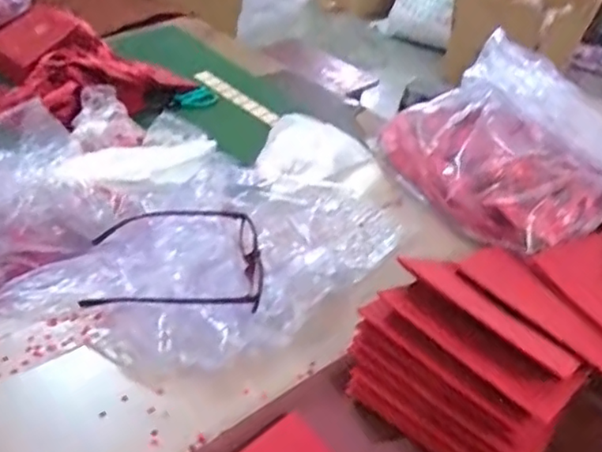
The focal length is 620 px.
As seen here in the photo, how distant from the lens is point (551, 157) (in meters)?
0.66

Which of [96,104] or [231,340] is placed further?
[96,104]

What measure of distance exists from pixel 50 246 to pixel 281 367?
0.29 metres

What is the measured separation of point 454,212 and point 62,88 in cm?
84.2

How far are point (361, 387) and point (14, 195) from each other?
0.41m

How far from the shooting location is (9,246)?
601 mm

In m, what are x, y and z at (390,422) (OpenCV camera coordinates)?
(0.067, 0.148, 0.464)

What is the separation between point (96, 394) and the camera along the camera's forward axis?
457mm

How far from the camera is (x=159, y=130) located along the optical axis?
3.717 feet

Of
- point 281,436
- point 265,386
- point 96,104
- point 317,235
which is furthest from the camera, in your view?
point 96,104

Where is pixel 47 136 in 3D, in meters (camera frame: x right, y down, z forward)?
(-0.265, -0.094, 0.646)

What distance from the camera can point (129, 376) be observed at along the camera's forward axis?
47.2cm

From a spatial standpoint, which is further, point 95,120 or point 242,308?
point 95,120

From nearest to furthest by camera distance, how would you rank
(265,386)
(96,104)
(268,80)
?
(265,386)
(96,104)
(268,80)

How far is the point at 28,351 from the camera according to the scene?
487mm

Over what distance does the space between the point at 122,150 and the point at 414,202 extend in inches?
21.84

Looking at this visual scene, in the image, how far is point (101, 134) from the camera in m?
1.04

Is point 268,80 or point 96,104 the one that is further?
point 268,80

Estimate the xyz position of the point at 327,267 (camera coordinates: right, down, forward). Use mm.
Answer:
(24, 37, 557)

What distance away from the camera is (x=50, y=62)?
3.897 ft

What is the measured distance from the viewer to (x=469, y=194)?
2.124 feet

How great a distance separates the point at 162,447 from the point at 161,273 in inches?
5.69

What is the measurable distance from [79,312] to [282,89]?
0.95 m
